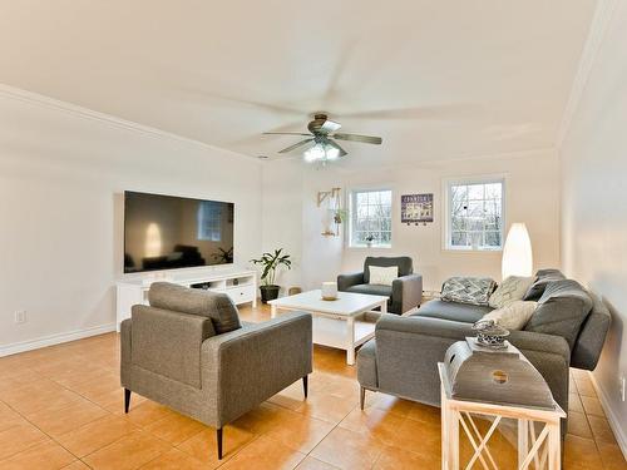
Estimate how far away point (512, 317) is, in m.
1.965
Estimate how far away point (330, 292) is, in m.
3.775
